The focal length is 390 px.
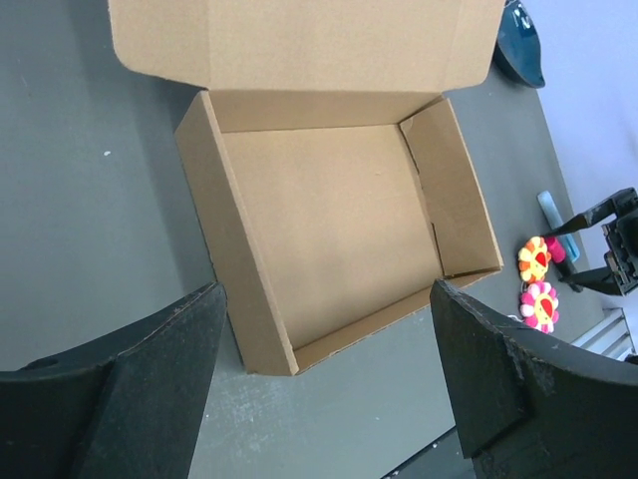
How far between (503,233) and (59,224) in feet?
1.612

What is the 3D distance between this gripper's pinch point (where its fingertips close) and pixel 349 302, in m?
0.196

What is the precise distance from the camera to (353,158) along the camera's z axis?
0.381 metres

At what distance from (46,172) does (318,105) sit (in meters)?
0.195

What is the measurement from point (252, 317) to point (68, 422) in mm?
189

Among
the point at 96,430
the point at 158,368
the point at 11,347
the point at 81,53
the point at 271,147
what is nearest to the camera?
the point at 96,430

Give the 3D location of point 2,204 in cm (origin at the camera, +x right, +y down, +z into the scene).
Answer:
(-18.0, -2.0, 21.6)

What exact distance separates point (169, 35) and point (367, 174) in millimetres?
226

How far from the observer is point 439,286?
0.455 ft

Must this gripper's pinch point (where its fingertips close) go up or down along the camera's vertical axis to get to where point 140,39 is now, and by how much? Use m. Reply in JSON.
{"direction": "up", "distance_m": 0.119}

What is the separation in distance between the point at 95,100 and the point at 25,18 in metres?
0.060

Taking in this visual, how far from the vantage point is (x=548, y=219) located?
0.600 meters

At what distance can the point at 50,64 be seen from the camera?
0.803ft

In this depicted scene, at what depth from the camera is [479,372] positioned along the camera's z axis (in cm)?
10.0

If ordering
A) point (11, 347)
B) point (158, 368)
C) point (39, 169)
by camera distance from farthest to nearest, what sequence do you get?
point (39, 169) > point (11, 347) > point (158, 368)

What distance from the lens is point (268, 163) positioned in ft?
1.060

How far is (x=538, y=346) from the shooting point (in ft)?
0.274

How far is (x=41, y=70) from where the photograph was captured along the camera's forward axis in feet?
0.791

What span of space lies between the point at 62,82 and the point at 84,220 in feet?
0.300

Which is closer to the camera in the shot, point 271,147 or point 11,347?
point 11,347

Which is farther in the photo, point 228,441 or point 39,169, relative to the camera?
point 228,441

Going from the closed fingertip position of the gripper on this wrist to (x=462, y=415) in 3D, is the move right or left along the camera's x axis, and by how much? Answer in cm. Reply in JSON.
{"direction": "right", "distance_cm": 4.0}

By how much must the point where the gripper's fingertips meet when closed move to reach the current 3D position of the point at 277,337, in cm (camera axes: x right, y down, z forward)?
(-2.8, 3.8, 7.9)

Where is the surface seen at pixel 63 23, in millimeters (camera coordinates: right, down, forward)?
(-172, -143, 254)

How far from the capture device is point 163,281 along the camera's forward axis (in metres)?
0.257

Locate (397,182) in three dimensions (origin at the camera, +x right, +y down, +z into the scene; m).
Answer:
(0.077, -0.061, 0.411)

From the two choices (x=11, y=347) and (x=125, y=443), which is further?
(x=11, y=347)
